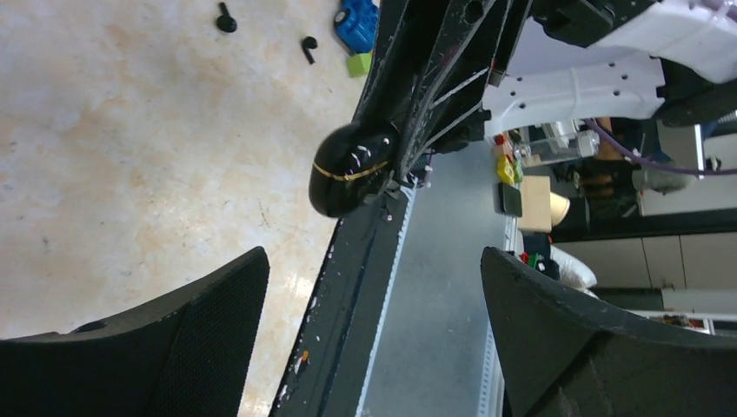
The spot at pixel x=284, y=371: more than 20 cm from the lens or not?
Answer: Yes.
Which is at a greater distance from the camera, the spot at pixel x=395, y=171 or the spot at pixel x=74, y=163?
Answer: The spot at pixel x=74, y=163.
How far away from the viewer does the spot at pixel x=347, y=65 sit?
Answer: Roughly 51.7 cm.
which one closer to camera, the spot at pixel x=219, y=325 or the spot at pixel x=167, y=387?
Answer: The spot at pixel x=167, y=387.
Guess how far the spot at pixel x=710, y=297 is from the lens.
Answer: Roughly 365.8 cm.
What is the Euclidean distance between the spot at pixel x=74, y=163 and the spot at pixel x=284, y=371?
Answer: Roughly 25.9 cm.
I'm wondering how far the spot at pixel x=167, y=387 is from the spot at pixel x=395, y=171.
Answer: Roughly 13.2 cm.
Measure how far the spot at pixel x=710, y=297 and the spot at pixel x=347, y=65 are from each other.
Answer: Roughly 471.4 cm.
